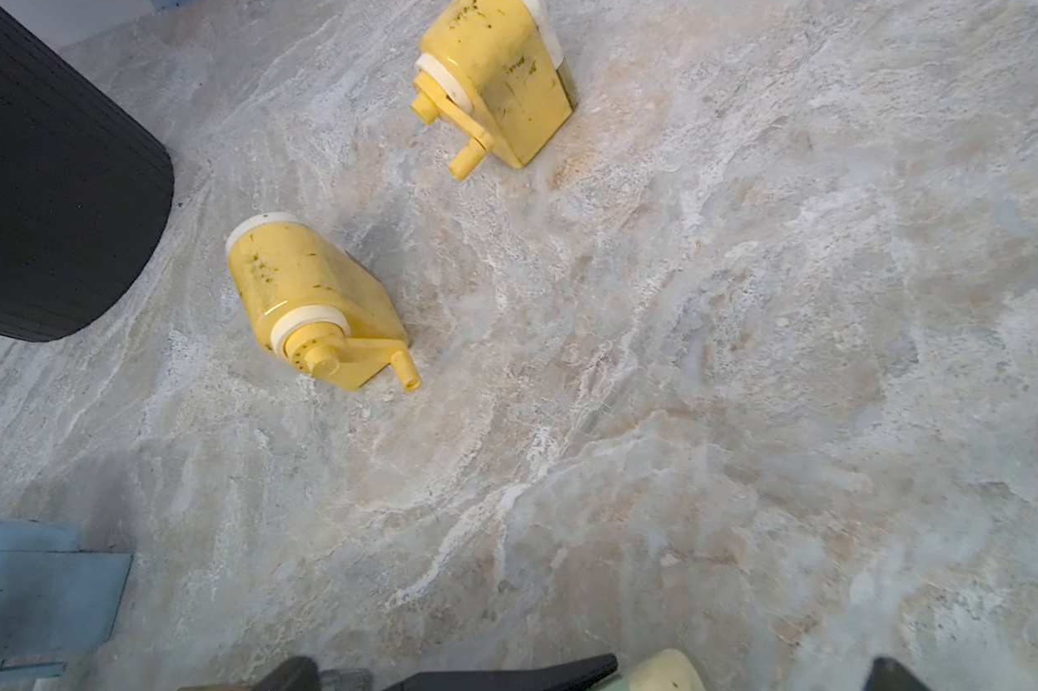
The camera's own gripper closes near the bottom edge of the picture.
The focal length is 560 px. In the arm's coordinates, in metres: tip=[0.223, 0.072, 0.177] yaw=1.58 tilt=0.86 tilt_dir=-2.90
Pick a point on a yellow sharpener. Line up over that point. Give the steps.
Yellow sharpener: at (321, 311)
Going straight down, the gripper lands at: (703, 633)
Offset right in the image ≈ -0.167 m
Offset up in the image ≈ 0.134 m
Image right, in the arm's axes = (cos(yaw), sin(yaw)) = (cos(1.58), sin(1.58)) = (-0.009, 1.000)
Image up, in the arm's axes = (-sin(yaw), cos(yaw)) = (-1.000, -0.009)
Move = offset right · image right + offset up · image up = -0.167 · (-0.009, 1.000) + 0.134 · (-1.000, -0.009) = (-0.132, -0.168) m
Goal = tip + move = (0.223, 0.072) + (-0.132, -0.168) = (0.091, -0.096) m
Length of the move = √((-0.132)² + (-0.168)²) = 0.214 m
Lined up already (within 0.02 m)? 0.214 ≥ 0.02, so no
